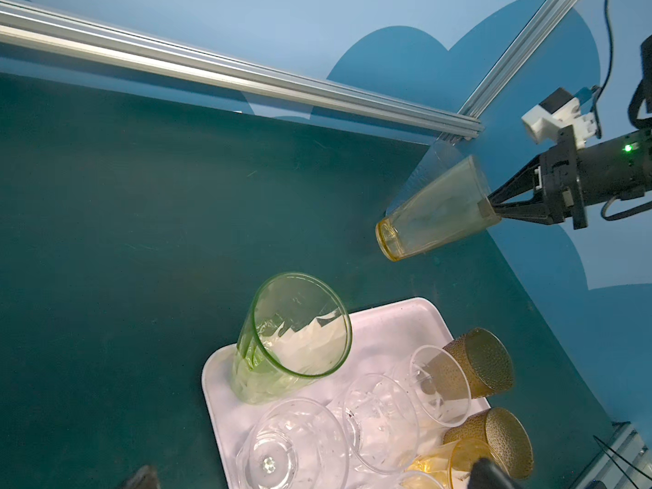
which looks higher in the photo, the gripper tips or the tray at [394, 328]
the tray at [394, 328]

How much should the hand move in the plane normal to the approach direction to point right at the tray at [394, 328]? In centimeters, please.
right by 12 and down by 17

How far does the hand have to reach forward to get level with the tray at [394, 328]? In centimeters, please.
32

